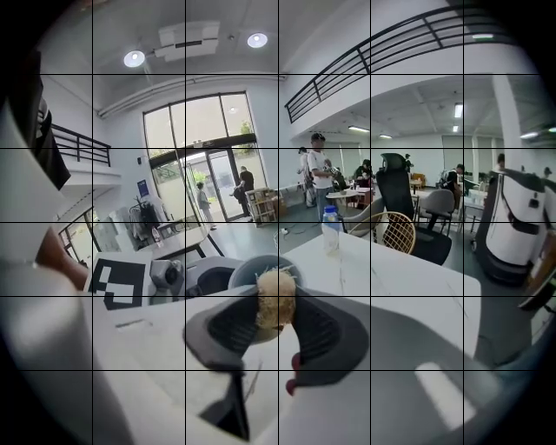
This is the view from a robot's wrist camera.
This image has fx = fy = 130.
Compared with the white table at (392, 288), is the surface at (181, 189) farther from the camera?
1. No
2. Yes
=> 2.
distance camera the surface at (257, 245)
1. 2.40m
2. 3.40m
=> 1.
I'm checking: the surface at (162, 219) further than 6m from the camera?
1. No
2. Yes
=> 1.
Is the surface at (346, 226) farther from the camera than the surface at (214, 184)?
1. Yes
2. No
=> 2.
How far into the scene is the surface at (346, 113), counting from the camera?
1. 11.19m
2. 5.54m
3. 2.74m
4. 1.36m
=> 3.
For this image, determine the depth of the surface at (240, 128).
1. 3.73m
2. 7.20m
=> 1.
